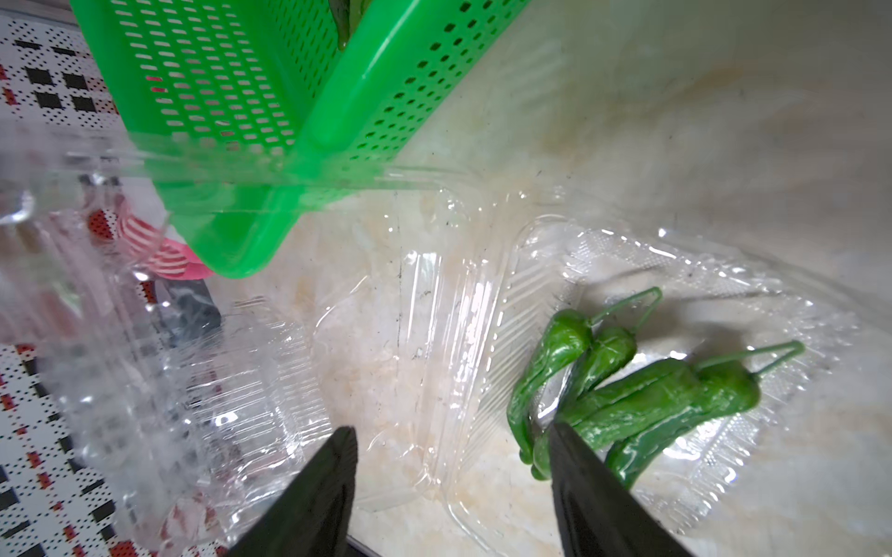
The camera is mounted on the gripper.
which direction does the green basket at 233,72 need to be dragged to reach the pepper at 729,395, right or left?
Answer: right
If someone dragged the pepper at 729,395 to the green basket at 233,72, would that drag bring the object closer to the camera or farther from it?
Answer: farther
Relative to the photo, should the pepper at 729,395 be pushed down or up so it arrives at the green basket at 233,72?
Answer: up
